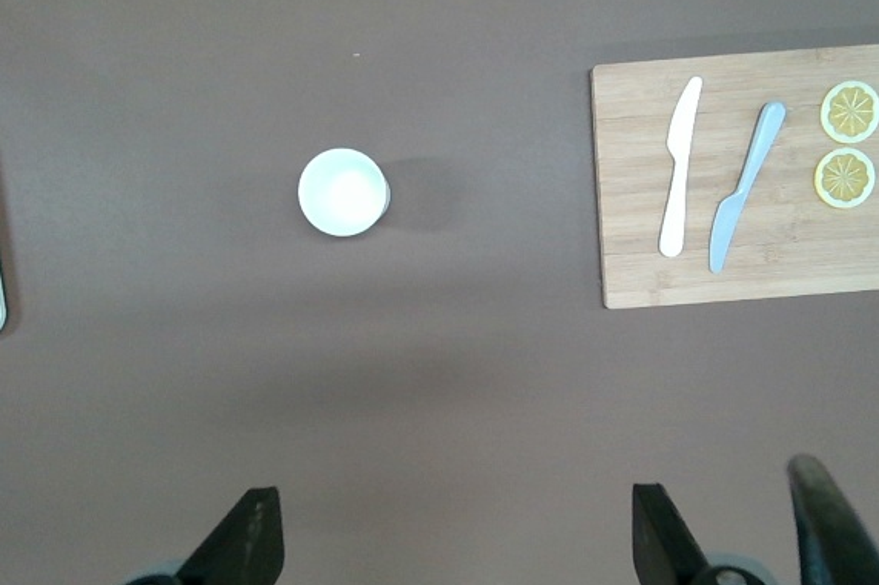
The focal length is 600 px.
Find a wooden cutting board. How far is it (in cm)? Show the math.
Position in the image: (796, 244)
Endpoints: (761, 54), (778, 294)
Apparent span = √((778 − 761)² + (294 − 54)²) = 241 px
Physical span ≈ 23.6 cm
Distance from the camera = focal length × physical span / apparent span = 600 × 23.6 / 241 = 58.8 cm
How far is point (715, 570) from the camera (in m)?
0.108
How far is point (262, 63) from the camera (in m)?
0.583
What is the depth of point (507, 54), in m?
0.580
